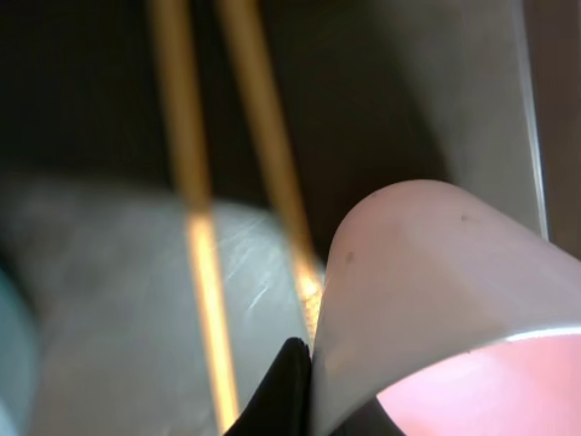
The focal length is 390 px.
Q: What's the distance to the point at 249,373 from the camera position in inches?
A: 6.1
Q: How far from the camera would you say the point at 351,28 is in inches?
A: 4.5
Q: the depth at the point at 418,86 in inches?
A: 4.9
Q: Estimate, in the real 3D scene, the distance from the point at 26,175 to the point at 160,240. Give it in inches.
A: 1.6
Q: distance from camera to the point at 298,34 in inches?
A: 4.4
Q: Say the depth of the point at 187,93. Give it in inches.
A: 4.4
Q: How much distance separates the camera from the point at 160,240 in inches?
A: 5.0
